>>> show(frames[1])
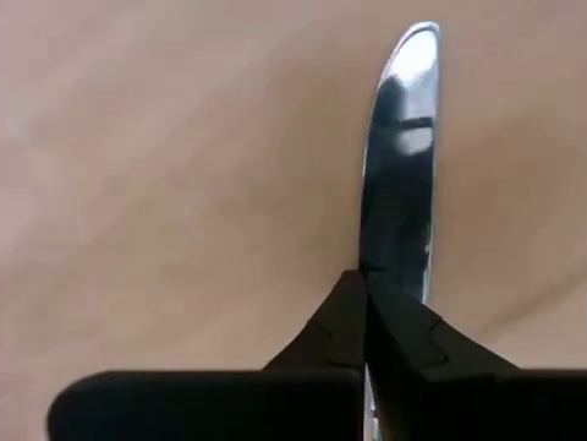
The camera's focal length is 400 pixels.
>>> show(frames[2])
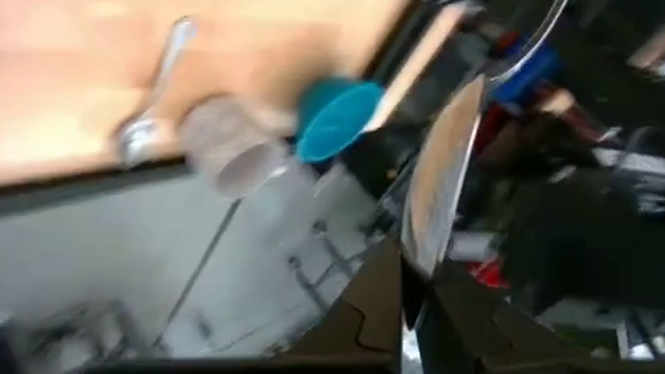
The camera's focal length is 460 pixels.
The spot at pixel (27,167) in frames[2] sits 462 millimeters from the camera.
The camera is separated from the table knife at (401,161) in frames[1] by 95 millimeters.
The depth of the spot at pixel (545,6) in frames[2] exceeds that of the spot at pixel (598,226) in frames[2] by 362 millimeters.
